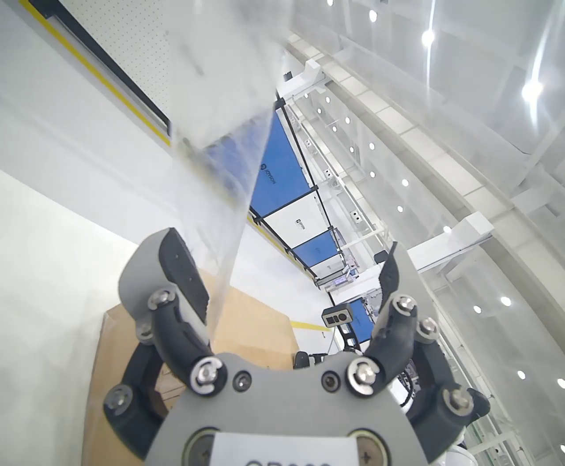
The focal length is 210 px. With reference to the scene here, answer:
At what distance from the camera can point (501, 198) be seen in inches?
231.13

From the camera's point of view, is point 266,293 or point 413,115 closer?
point 266,293

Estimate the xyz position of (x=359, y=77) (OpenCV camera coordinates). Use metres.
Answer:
(2.843, -6.211, 8.068)

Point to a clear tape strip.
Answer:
[220, 155]

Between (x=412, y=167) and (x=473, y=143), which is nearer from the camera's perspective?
(x=473, y=143)

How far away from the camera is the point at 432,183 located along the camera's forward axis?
291.36 inches

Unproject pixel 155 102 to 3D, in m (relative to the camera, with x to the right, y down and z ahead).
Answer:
(-1.139, -1.132, 1.743)

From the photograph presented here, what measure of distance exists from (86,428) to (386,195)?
9.814m

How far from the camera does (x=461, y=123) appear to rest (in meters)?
5.973

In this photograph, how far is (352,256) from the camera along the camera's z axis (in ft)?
27.014

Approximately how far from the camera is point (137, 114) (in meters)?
1.651

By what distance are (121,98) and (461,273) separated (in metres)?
10.247

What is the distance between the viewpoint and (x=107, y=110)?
4.406 ft

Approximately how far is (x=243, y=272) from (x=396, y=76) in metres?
8.398

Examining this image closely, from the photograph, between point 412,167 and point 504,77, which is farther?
point 412,167

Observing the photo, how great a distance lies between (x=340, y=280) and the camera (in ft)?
21.887

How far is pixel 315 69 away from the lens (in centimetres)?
765.1

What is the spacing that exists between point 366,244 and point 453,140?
4.547 m
